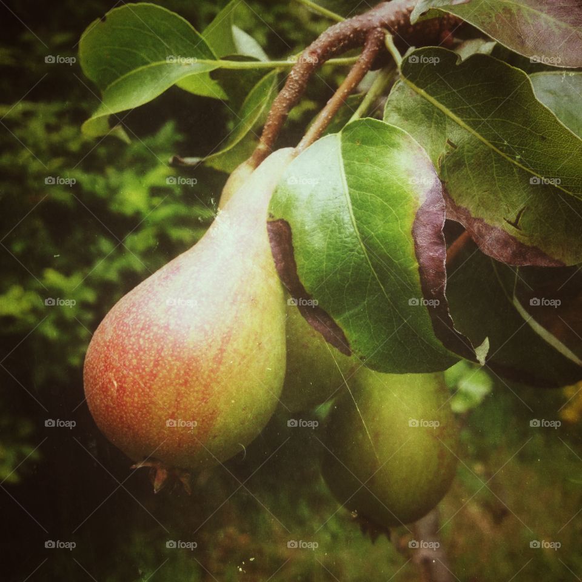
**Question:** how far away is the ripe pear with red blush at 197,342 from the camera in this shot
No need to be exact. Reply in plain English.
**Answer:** The distance between the lens and the ripe pear with red blush at 197,342 is 8in.

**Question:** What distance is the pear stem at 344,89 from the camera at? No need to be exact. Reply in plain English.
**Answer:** The image puts the pear stem at 344,89 at a depth of 9in.

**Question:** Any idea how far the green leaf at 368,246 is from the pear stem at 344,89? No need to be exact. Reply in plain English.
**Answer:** The pear stem at 344,89 lies at a distance from the green leaf at 368,246 of about 2in.

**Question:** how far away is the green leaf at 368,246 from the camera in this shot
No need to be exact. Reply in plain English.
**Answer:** From where the picture was taken, the green leaf at 368,246 is about 8in away.

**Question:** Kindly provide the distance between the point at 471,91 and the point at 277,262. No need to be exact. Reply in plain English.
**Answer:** A straight line from the point at 471,91 to the point at 277,262 would be 3in long.

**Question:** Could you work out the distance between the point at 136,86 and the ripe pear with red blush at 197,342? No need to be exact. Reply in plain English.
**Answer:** distance from the point at 136,86 to the ripe pear with red blush at 197,342 is roughly 3in

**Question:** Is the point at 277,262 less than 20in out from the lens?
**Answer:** Yes.

